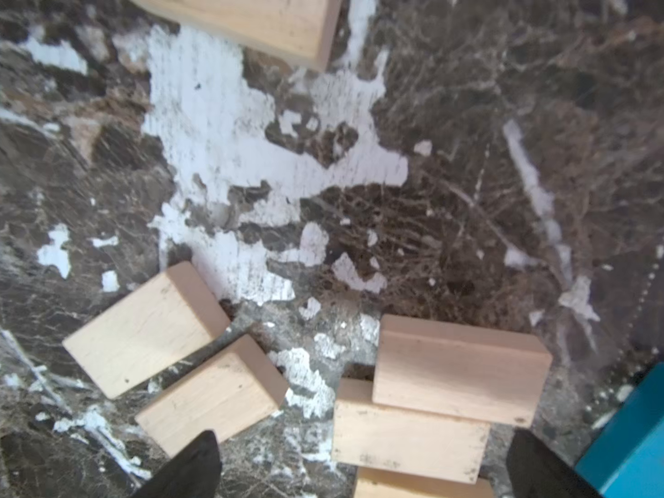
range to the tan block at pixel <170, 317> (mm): 115
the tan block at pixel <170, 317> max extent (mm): 61
